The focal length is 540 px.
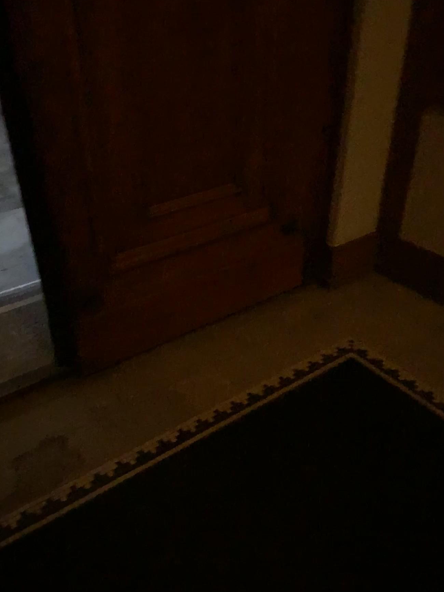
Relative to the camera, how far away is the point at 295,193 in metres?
2.40

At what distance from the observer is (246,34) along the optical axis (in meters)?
1.90

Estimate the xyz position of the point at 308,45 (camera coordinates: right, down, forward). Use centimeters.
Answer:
(33, -96, 208)

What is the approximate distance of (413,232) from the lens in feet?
8.61

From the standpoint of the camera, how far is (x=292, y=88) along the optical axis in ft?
6.99

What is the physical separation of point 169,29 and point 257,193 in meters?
0.75

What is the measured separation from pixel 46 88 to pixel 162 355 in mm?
1127

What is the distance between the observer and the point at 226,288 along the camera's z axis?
2409 mm

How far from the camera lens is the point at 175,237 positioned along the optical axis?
2.13m

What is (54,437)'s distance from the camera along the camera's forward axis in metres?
1.89

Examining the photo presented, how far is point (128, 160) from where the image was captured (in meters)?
1.85

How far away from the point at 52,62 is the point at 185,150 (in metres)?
0.57

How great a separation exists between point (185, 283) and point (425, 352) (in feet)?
3.43

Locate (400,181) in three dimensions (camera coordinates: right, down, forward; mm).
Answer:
(836, -540, 2561)

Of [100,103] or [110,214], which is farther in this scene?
[110,214]

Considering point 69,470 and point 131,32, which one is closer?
point 131,32

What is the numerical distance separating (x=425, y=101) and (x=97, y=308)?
5.38 ft

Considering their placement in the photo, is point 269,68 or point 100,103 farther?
point 269,68

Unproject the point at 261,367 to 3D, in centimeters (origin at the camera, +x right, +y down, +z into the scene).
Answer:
(16, 29, 220)

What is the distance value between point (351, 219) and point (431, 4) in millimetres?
934

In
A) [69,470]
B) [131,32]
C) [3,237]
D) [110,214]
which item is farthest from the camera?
[3,237]

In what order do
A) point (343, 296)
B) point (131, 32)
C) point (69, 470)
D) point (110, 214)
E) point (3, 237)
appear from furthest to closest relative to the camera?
point (3, 237)
point (343, 296)
point (110, 214)
point (69, 470)
point (131, 32)

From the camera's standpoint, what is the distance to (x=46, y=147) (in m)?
1.66
